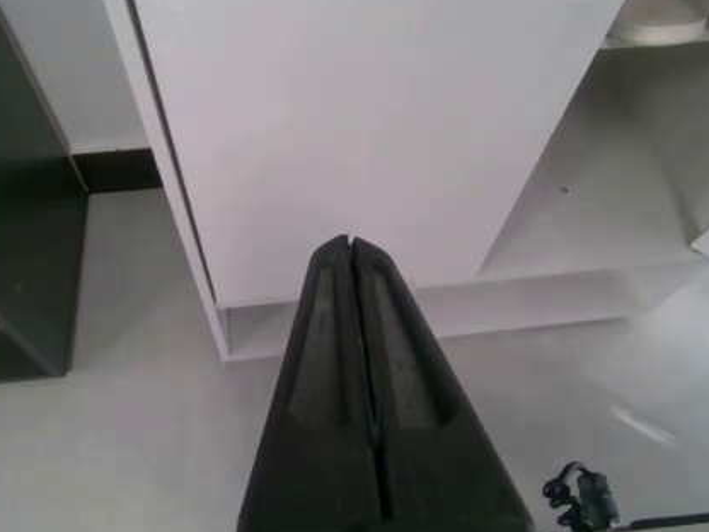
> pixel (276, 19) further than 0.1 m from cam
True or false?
True.
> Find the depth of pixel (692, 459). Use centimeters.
Roughly 69.8 cm.
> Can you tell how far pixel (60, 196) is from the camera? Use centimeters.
Roughly 69.9 cm.
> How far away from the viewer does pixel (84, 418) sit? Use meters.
Roughly 0.648 m.
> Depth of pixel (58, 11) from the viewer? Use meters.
Roughly 0.590 m.
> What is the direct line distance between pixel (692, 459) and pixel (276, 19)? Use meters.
Roughly 0.702 m.
